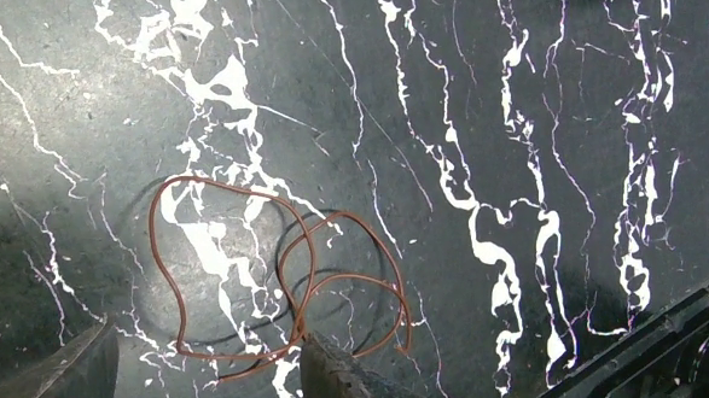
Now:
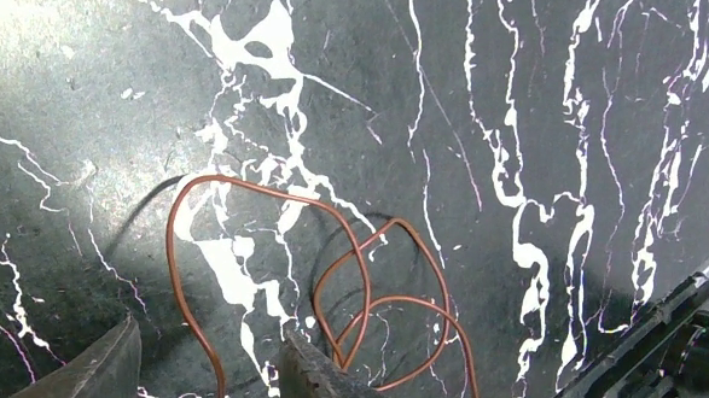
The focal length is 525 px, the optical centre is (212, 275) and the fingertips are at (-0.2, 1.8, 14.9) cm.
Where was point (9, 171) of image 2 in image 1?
[48, 171]
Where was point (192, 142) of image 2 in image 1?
[174, 153]
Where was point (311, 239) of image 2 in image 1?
[273, 227]
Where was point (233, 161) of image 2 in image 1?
[206, 166]
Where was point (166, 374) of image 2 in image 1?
[160, 322]
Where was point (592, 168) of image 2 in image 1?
[548, 178]
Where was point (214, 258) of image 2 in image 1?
[194, 237]
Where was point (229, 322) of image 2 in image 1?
[208, 288]
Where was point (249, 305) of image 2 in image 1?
[224, 275]
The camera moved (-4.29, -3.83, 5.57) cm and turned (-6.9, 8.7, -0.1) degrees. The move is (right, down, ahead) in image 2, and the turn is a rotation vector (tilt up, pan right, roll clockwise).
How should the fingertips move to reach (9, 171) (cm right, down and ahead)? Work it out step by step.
Match in image 1: (48, 171)
Lens distortion: small
Without the rotation = (48, 171) rotated by (6.9, -8.7, 0.1) degrees = (-52, 94)
Shift in y = 94 - 171 = -77 px
Pixels from centre = 94 - 275 = -181 px
Depth = (focal length * move down - pixels from centre * move ahead) / shift = (525 * (-3.83) - (-181) * 5.57) / (-77) = (-2010.75 - (-1008.17)) / (-77) = -1002.58 / (-77) = 13.0 cm
Right of the camera = (x - centre x) * depth / focal length = (9 - 212) * 13.0 / 525 = -5.0 cm
Down from the camera = (y - centre y) * depth / focal length = (171 - 275) * 13.0 / 525 = -2.6 cm
From the fingertips = (right, down, depth) - fingertips = (-5.0, -2.6, 13.0) - (-0.2, 1.8, 14.9) = (-4.8, -4.4, -1.9) cm
Between the fingers? no
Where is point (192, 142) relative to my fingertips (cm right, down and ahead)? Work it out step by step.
Match in image 1: (174, 153)
Lens distortion: small
Without the rotation = (174, 153) rotated by (6.9, -8.7, 0.1) degrees = (90, 80)
Shift in x = 90 - 192 = -102 px
Pixels from centre = 90 - 212 = -122 px
Depth = (focal length * move right - pixels from centre * move ahead) / shift = (525 * (-4.29) - (-122) * 5.57) / (-102) = (-2252.25 - (-679.54)) / (-102) = -1572.71 / (-102) = 15.4 cm
Right of the camera = (x - centre x) * depth / focal length = (192 - 212) * 15.4 / 525 = -0.6 cm
Down from the camera = (y - centre y) * depth / focal length = (142 - 275) * 15.4 / 525 = -3.9 cm
From the fingertips = (right, down, depth) - fingertips = (-0.6, -3.9, 15.4) - (-0.2, 1.8, 14.9) = (-0.4, -5.7, 0.5) cm
Between the fingers? no
